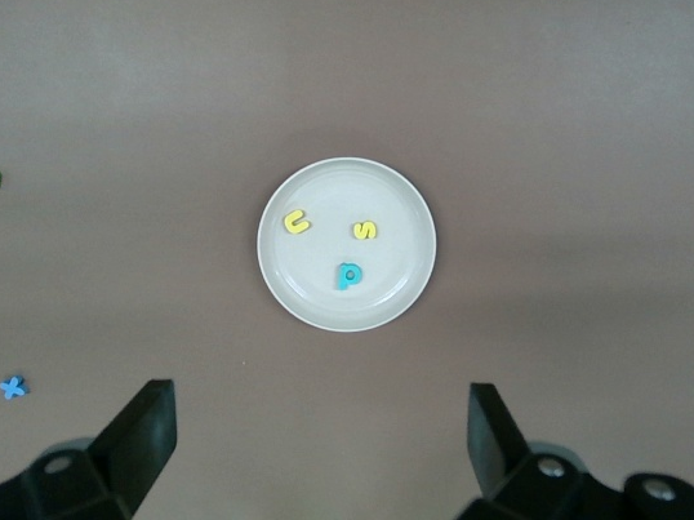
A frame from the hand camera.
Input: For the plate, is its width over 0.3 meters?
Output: No.
